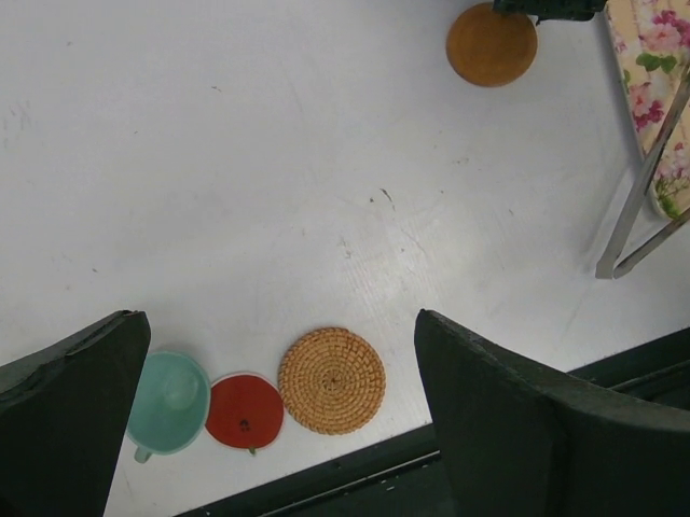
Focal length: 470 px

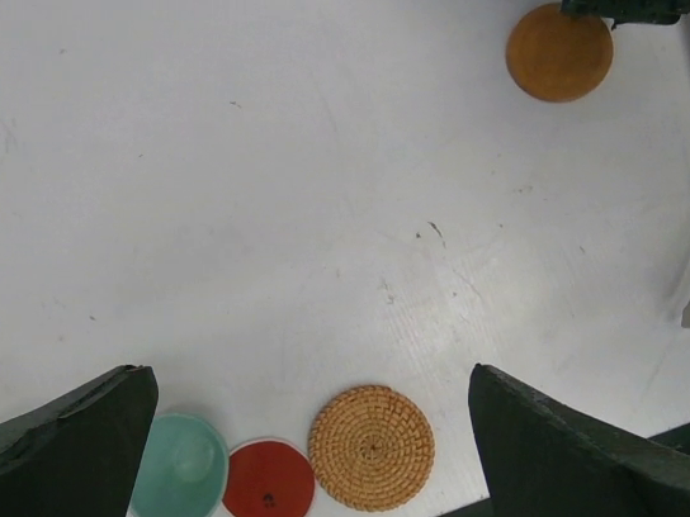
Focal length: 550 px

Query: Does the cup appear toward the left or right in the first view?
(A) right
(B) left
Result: (B)
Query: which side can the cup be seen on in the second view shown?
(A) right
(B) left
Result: (B)
